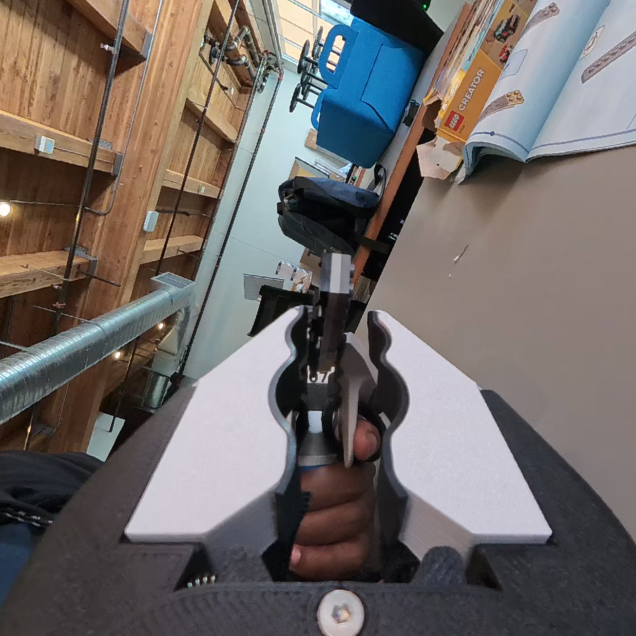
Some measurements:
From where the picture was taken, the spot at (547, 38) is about 0.271 meters away.
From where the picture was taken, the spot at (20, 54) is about 3.392 meters away.
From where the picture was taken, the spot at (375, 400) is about 0.110 meters away.
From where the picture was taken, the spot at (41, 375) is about 3.358 meters away.
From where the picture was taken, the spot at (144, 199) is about 4.846 meters away.
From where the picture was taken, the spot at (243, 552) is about 0.063 meters away.
